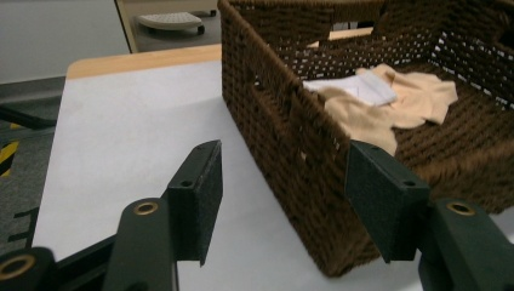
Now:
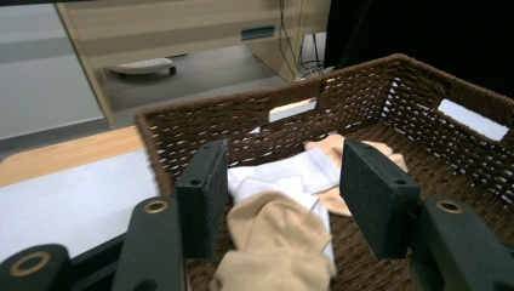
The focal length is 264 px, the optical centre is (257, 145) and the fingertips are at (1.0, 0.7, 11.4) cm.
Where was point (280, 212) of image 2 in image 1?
[343, 105]
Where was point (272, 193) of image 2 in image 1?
[335, 90]
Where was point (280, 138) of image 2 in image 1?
[335, 59]
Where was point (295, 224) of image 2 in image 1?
[358, 113]
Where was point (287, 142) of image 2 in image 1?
[340, 66]
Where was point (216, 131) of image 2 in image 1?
[281, 37]
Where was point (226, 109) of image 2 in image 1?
[294, 14]
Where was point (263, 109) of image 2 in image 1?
[327, 22]
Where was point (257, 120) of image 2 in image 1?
[319, 33]
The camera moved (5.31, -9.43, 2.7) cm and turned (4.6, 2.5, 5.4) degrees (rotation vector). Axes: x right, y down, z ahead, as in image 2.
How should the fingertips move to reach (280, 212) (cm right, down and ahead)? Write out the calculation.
In image 1: (343, 105)
Lens distortion: small
With the camera's turn undone = (343, 105) rotated by (-4.6, -2.5, -5.4) degrees = (327, 120)
Shift in y = 120 − 212 = -92 px
Pixels from centre = 120 − 145 = -25 px
Depth = (focal length × move down − pixels from centre × move ahead) ÷ shift = (264 × (-9.43) − (-25) × 2.7) ÷ (-92) = (-2489.52 − (-67.5)) ÷ (-92) = -2422.02 ÷ (-92) = 26.3 cm
Right of the camera = (x − centre x) × depth ÷ focal length = (280 − 257) × 26.3 ÷ 264 = 2.3 cm
Down from the camera = (y − centre y) × depth ÷ focal length = (212 − 145) × 26.3 ÷ 264 = 6.7 cm
From the fingertips = (right, down, depth) − fingertips = (2.3, 6.7, 26.3) − (1.0, 0.7, 11.4) = (1.3, 6.0, 14.9) cm
Is that point where the fingertips would close? no
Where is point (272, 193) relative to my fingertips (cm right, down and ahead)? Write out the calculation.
In image 1: (335, 90)
Lens distortion: small
With the camera's turn undone = (335, 90) rotated by (-4.6, -2.5, -5.4) degrees = (317, 106)
Shift in y = 106 − 193 = -87 px
Pixels from centre = 106 − 145 = -39 px
Depth = (focal length × move down − pixels from centre × move ahead) ÷ shift = (264 × (-9.43) − (-39) × 2.7) ÷ (-87) = (-2489.52 − (-105.3)) ÷ (-87) = -2384.22 ÷ (-87) = 27.4 cm
Right of the camera = (x − centre x) × depth ÷ focal length = (272 − 257) × 27.4 ÷ 264 = 1.6 cm
Down from the camera = (y − centre y) × depth ÷ focal length = (193 − 145) × 27.4 ÷ 264 = 5.0 cm
From the fingertips = (right, down, depth) − fingertips = (1.6, 5.0, 27.4) − (1.0, 0.7, 11.4) = (0.6, 4.3, 16.0) cm
Is that point where the fingertips would close? no
